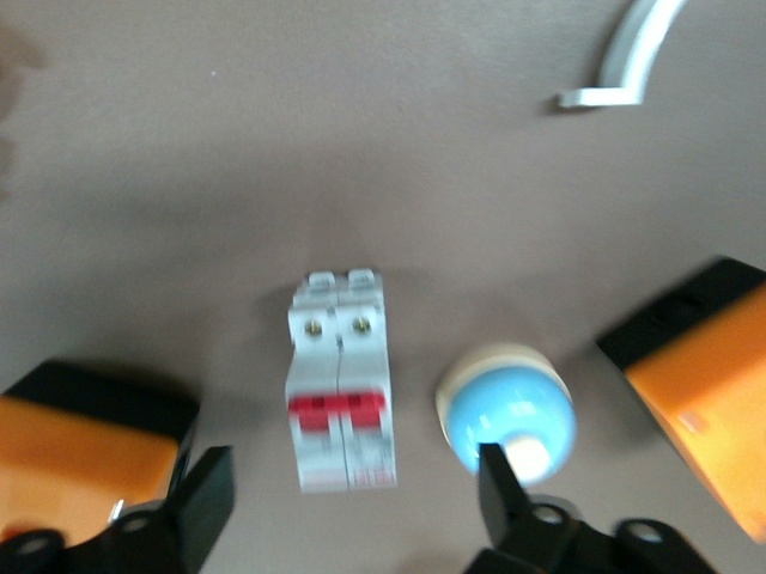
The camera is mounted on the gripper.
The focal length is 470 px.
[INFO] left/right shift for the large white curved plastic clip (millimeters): right: 101
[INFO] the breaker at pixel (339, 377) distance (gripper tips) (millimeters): 30
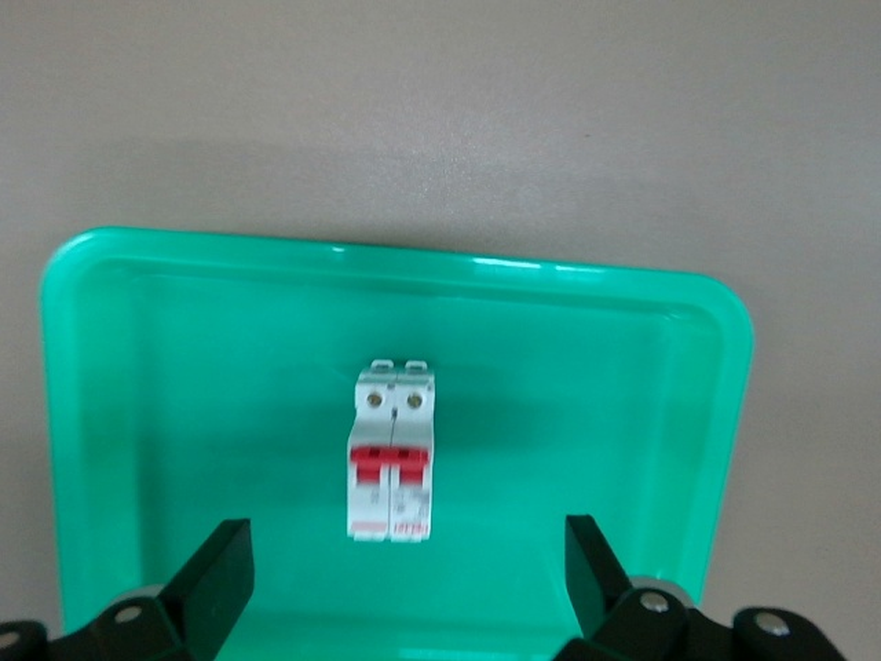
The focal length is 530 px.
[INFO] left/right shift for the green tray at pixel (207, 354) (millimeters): left: 109
